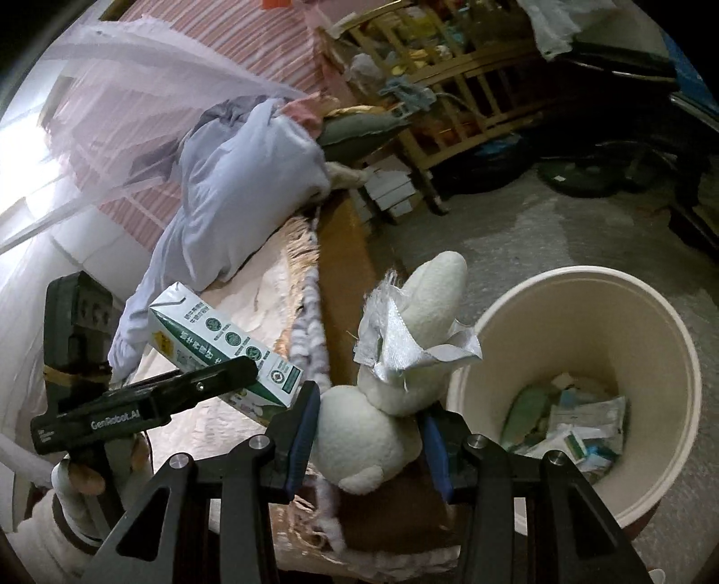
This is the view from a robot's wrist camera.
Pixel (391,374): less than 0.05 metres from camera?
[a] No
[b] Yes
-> [a] No
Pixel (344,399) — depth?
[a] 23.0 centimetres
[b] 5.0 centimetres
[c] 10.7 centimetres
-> [c] 10.7 centimetres
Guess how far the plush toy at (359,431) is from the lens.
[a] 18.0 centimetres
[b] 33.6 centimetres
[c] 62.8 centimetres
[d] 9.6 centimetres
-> [d] 9.6 centimetres
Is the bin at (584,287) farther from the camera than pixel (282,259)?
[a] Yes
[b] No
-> [b] No
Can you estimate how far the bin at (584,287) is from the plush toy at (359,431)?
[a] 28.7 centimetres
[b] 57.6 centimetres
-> [a] 28.7 centimetres
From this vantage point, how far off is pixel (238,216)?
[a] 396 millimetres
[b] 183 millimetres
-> [a] 396 millimetres
